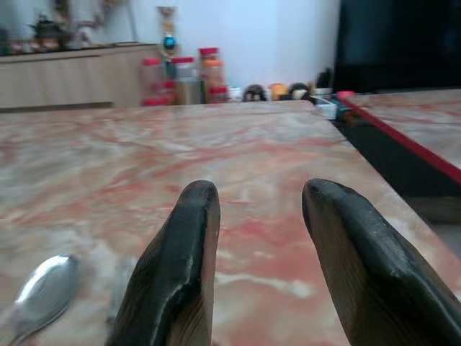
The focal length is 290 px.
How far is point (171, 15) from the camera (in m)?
1.328
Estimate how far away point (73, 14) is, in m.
1.144
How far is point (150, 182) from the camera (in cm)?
38.4
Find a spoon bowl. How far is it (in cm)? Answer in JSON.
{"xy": [45, 290], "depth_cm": 20.0}
